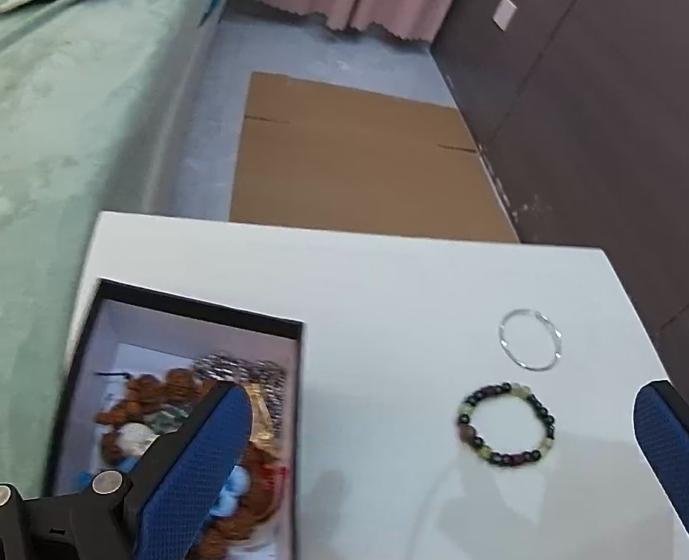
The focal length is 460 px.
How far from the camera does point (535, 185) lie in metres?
1.012

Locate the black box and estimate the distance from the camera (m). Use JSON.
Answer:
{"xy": [134, 329], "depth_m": 0.221}

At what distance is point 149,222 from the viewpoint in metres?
0.292

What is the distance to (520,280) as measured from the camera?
1.135ft

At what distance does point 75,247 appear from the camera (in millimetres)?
275

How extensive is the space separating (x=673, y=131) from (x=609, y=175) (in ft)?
0.572

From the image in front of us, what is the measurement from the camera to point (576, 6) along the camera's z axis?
840mm

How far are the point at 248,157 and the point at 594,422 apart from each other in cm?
91.8

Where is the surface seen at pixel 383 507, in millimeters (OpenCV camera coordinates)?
(15, 120, 221)

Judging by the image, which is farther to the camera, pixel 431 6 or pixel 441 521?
pixel 431 6

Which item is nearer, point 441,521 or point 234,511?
point 234,511

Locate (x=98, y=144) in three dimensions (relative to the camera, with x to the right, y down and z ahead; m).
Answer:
(-0.213, -0.106, 0.334)

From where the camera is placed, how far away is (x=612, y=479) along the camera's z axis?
0.251m

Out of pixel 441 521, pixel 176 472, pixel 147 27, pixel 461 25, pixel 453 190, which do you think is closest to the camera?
pixel 176 472

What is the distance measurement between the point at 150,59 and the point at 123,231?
27.0cm

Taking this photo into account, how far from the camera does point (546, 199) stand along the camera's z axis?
3.183ft

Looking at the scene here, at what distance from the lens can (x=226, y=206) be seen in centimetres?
91.1

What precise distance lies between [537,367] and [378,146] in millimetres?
952
